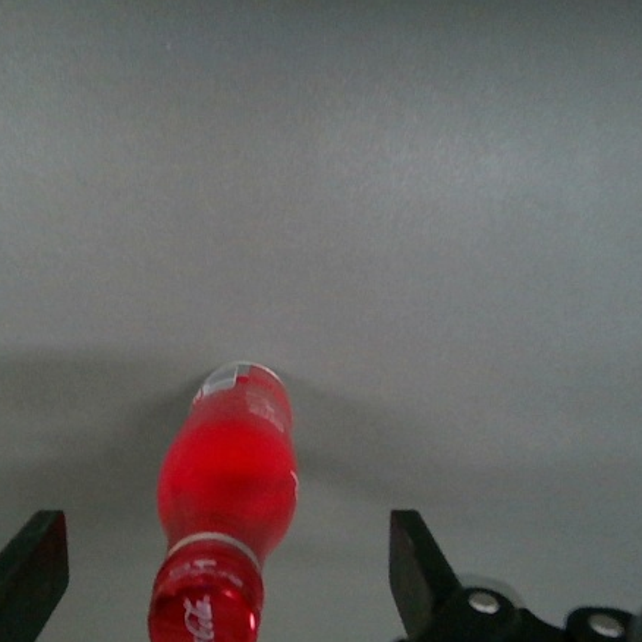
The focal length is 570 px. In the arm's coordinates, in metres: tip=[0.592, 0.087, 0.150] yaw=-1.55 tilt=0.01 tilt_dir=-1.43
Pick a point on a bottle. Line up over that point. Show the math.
Bottle: at (224, 481)
Spot straight below the gripper: (221, 521)
Offset right in the picture ≈ 0.000 m
Offset up in the picture ≈ 0.003 m
Picture right, in the arm's axes = (cos(yaw), sin(yaw)) = (cos(-1.55), sin(-1.55)) = (0.021, -1.000)
Picture up, in the arm's axes = (-sin(yaw), cos(yaw)) = (1.000, 0.021)
Move = offset right × picture right + offset up × picture up = 0.000 × (0.021, -1.000) + 0.003 × (1.000, 0.021) = (0.003, 0.000) m
Target = tip + move = (0.592, 0.087) + (0.003, 0.000) = (0.595, 0.087) m
Length of the move = √(0.003² + 0.000²) = 0.003 m
Lined up to begin with (within 0.02 m)? 0.003 < 0.02, so yes
